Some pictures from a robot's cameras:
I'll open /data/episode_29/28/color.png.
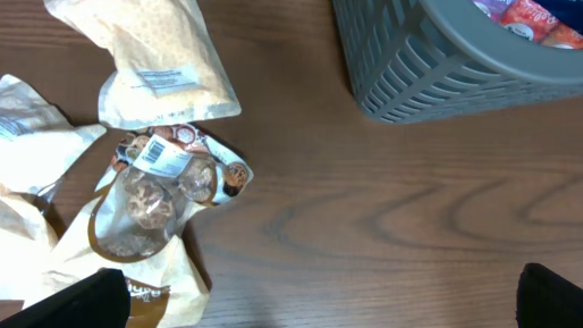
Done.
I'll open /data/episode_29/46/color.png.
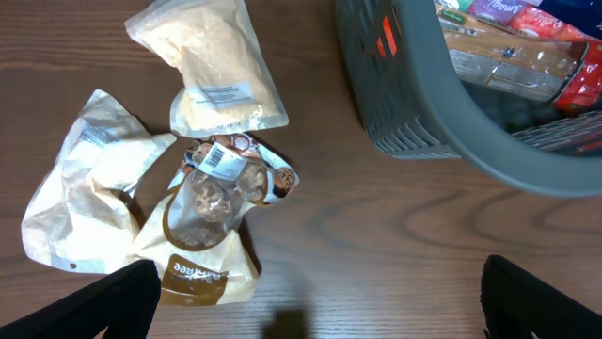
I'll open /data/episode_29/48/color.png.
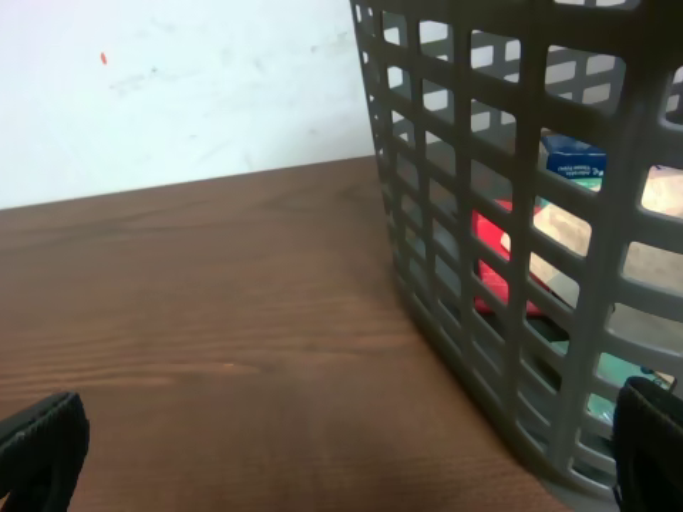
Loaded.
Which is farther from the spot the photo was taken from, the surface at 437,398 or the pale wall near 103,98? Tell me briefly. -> The pale wall near 103,98 lies farther out.
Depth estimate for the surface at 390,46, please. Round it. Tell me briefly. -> Around 0.21 m.
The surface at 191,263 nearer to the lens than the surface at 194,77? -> Yes
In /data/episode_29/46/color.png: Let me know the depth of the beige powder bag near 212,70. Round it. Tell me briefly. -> 0.38 m from the camera.
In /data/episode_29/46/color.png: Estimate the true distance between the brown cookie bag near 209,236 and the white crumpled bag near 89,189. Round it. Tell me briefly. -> Best guess: 0.15 m.
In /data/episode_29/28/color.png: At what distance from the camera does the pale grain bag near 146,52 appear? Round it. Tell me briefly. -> That's 0.40 m.
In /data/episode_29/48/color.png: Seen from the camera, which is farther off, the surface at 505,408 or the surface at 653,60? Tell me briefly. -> The surface at 505,408 is further.
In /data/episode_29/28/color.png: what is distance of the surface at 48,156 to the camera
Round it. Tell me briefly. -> 0.36 m from the camera.
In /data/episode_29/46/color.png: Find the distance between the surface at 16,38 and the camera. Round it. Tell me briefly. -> The camera is 0.40 m from the surface at 16,38.
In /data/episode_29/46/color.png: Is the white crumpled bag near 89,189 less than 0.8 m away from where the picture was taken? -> Yes
